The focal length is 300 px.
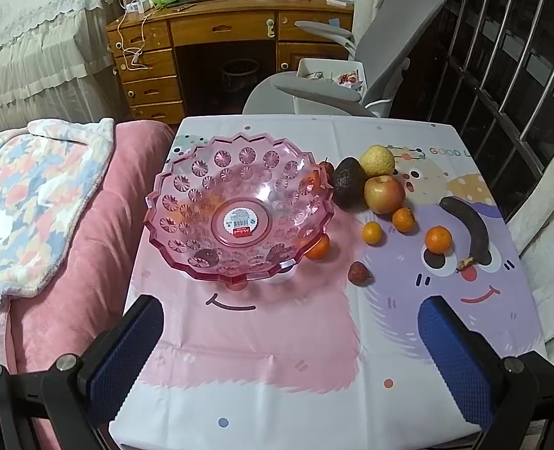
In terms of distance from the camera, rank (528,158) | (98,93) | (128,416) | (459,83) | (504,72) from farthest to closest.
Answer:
(98,93), (459,83), (504,72), (528,158), (128,416)

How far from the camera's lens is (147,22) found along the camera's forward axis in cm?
108.1

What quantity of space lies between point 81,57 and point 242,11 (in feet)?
2.69

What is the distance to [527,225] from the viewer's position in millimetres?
404

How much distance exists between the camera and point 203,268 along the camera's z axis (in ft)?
1.26

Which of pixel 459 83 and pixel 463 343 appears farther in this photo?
pixel 459 83

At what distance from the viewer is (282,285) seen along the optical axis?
0.43 meters

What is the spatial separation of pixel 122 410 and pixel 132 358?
346 mm

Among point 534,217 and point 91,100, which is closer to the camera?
point 534,217

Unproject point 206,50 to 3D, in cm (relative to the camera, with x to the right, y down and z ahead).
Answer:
(-43.0, -103.3, 156.4)

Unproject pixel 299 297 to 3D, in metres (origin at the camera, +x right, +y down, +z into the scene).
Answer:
(0.031, 0.101, 0.415)

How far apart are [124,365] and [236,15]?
55.21 inches

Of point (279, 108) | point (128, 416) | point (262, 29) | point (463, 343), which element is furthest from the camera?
point (262, 29)

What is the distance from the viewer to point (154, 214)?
1.400 ft

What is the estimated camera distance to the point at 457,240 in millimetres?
460

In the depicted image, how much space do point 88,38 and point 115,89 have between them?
1.178 feet

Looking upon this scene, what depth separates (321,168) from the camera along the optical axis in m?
0.46

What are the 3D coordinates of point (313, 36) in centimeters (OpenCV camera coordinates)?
(15.9, -84.6, 117.4)

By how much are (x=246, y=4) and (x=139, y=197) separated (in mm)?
984

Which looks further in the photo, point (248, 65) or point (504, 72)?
point (248, 65)

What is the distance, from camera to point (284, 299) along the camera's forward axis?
0.41 m

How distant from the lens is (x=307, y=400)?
0.33 meters

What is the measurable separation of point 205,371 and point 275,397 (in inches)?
3.73
